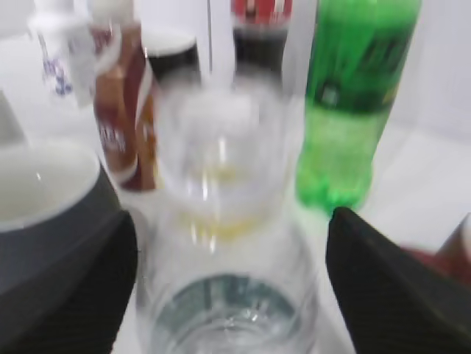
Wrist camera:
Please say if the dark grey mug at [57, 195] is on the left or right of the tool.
left
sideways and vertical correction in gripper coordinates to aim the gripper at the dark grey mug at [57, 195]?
11.2 cm to the left and 4.3 cm down
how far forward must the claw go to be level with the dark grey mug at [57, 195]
about 11.0 cm
